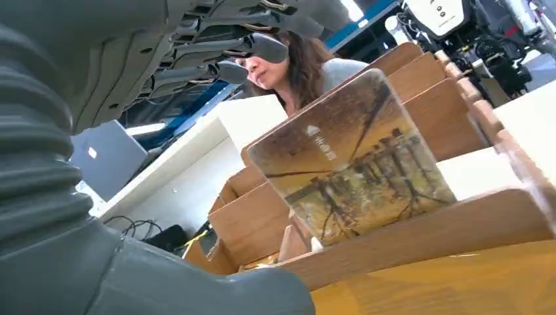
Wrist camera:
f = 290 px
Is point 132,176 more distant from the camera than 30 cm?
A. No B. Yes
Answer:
B
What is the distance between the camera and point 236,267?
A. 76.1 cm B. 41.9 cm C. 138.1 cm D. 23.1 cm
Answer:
D
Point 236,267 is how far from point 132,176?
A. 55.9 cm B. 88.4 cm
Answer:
A
